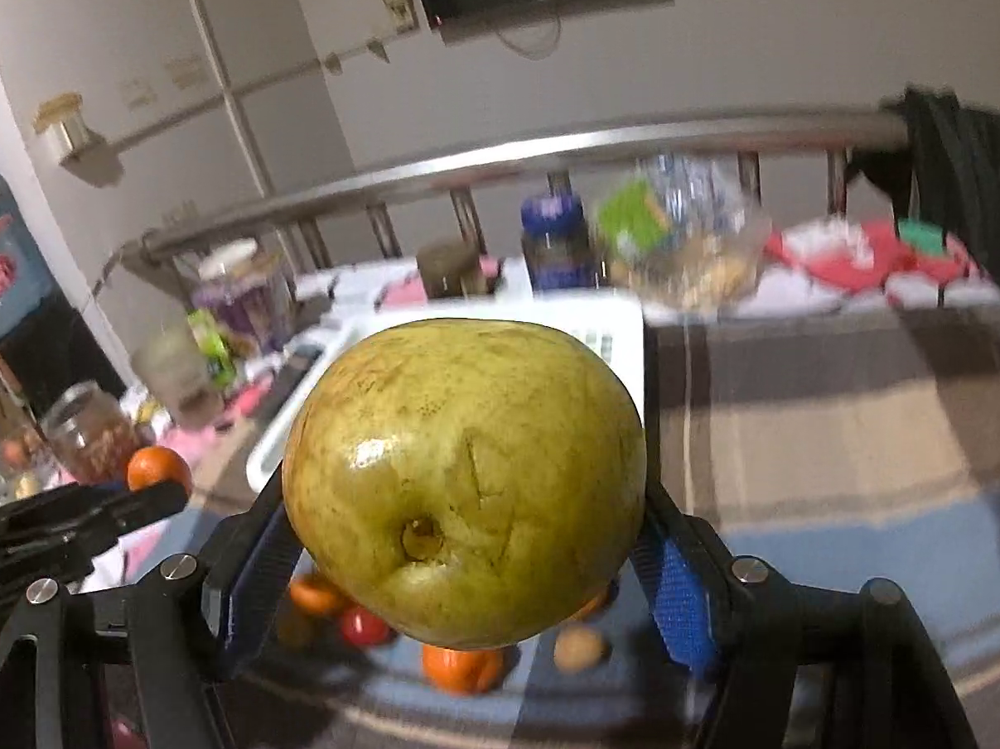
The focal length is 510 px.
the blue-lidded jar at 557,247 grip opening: 66 mm.
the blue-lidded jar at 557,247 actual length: 97 mm.
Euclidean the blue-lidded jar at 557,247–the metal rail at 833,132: 430 mm.
